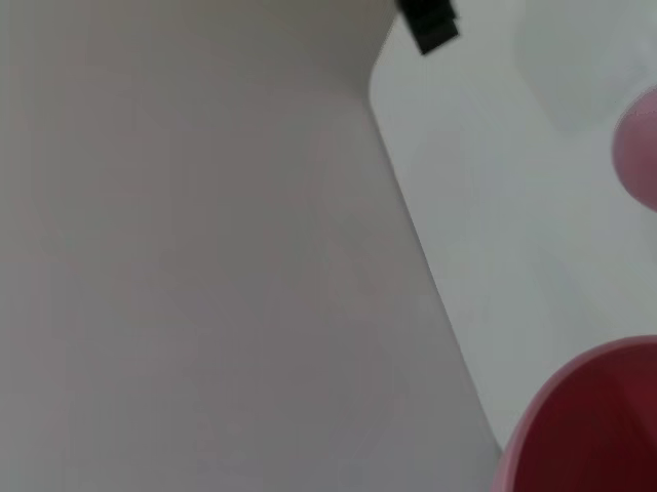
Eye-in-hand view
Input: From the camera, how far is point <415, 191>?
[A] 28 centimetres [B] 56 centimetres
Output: B
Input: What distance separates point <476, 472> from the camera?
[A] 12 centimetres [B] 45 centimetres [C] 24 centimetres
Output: B
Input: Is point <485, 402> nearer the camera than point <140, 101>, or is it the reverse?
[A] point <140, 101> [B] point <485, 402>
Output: B
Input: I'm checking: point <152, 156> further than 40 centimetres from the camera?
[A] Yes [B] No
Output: A
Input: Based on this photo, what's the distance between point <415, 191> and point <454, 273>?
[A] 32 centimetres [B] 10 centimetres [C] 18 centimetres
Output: B
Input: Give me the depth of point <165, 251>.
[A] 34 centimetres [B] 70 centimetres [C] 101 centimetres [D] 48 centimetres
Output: D
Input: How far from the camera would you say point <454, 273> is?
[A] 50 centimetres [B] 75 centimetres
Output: A
